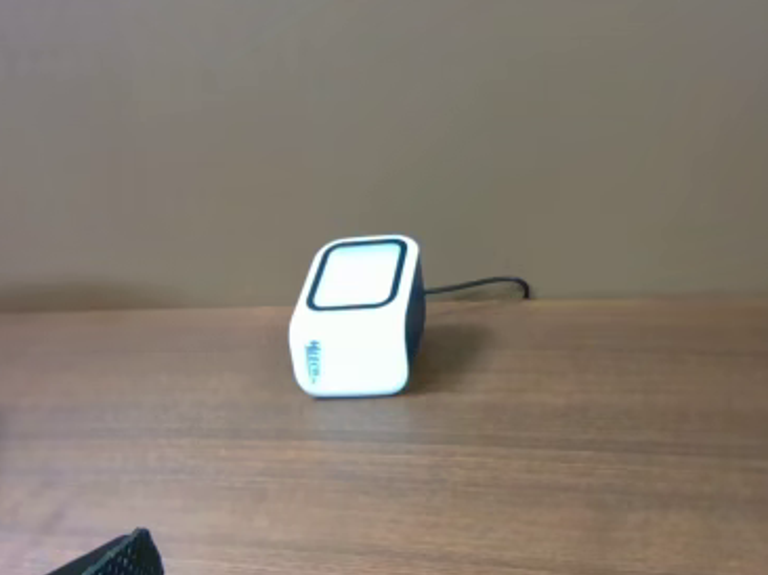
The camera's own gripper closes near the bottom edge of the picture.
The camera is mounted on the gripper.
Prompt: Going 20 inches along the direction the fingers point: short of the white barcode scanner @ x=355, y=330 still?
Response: Nope.

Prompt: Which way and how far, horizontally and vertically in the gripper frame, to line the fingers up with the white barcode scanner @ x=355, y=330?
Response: 3.9 inches left, then 5.6 inches down.

